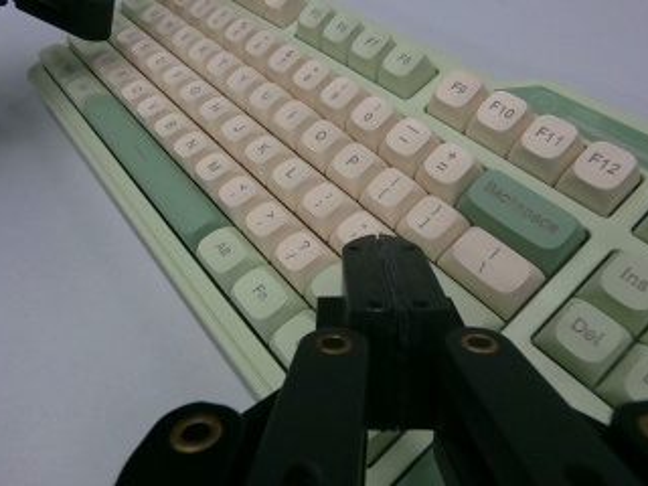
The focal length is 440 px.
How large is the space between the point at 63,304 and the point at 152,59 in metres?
0.127

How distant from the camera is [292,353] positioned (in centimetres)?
13.0

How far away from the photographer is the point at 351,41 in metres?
0.190

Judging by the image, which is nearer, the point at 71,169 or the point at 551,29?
the point at 551,29

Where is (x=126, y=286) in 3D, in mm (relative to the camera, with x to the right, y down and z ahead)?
(-85, 19, 192)

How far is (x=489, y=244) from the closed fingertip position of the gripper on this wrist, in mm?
42

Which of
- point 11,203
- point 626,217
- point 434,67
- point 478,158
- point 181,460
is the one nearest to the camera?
point 181,460

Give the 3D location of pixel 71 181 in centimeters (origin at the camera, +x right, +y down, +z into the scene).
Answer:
(-13.3, -3.3, 23.7)

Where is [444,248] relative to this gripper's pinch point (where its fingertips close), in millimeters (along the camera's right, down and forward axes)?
(25, -5, 25)

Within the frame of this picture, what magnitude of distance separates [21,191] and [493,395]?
0.871ft

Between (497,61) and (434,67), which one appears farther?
(497,61)

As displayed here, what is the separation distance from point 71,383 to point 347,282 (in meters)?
0.141

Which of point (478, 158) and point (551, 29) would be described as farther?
point (551, 29)

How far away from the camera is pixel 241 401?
0.154 m

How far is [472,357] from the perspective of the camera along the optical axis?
0.065m

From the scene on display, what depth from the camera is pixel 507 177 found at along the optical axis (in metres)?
0.138

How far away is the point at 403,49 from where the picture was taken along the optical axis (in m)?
0.175

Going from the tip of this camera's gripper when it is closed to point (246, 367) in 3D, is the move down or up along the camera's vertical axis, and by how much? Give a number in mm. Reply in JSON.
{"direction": "down", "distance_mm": 32}

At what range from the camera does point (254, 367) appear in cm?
13.8

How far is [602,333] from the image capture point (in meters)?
0.111

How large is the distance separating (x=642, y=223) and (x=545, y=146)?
3.6cm

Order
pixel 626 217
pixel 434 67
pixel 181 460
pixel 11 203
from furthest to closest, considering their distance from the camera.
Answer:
1. pixel 11 203
2. pixel 434 67
3. pixel 626 217
4. pixel 181 460

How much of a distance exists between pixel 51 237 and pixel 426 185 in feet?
0.595

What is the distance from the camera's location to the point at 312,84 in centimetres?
18.4

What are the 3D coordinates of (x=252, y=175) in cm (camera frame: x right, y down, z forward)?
(-2.9, -2.7, 17.8)

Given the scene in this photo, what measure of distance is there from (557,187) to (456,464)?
0.107m

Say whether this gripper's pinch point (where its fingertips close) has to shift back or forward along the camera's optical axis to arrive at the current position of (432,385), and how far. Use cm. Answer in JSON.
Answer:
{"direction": "back", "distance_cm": 3.7}
